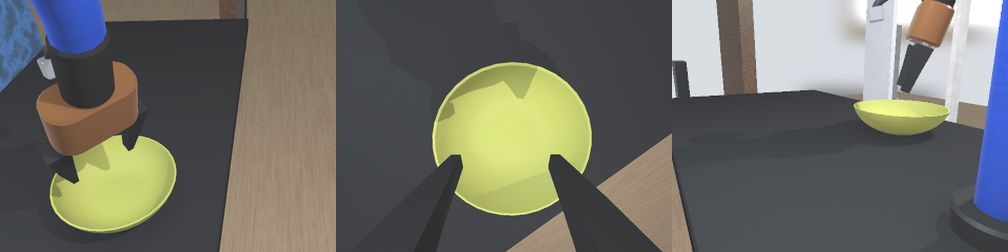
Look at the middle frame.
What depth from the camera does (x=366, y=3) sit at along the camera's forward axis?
172mm

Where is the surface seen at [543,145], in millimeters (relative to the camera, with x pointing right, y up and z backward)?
(57, -28, -204)

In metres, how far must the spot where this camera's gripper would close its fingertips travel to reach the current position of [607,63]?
0.193

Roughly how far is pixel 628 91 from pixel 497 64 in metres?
0.190

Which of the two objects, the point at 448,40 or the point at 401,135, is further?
the point at 401,135

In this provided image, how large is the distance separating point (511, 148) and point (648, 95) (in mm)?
209

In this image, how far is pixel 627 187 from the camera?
1.007 m

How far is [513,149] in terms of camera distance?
0.675 ft

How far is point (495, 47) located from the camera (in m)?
0.183

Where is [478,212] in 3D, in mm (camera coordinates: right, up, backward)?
(-43, -143, -229)

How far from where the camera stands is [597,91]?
0.196 m

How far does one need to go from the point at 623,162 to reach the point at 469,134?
0.239 meters

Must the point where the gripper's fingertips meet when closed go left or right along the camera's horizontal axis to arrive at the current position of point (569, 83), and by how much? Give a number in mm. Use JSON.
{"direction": "right", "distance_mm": 90}

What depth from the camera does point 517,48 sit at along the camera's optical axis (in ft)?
0.604

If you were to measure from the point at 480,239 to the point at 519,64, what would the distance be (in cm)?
28.1

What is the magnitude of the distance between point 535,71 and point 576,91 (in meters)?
0.083

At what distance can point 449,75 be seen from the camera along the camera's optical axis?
189 mm

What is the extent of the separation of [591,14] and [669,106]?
0.173m

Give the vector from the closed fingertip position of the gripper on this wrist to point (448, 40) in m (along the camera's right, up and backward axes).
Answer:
(-0.073, 0.143, -0.056)

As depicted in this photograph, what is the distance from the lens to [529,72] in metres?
0.154

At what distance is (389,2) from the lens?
172 millimetres

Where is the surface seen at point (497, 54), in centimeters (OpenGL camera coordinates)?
(-0.9, 9.5, -18.5)
